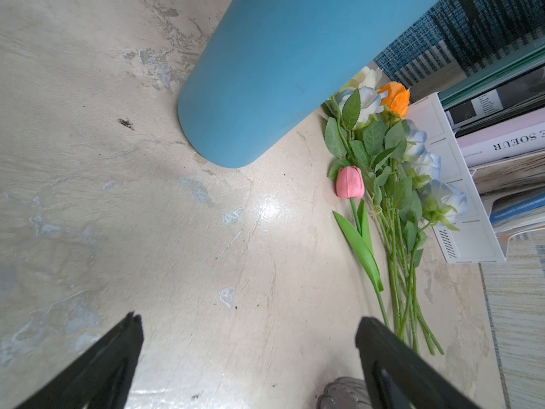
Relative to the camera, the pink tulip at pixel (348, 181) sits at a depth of 31.8 cm.
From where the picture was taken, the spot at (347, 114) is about 32.8 cm away.
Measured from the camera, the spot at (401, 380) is 7.5 cm away.
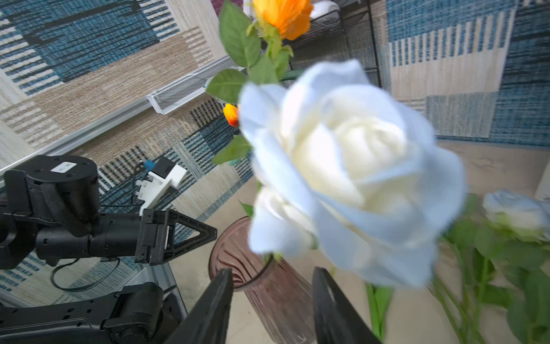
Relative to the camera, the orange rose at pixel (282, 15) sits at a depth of 19.3 cm.
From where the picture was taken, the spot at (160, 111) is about 52.7 cm away.
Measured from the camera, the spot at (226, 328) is 8.7 cm away.
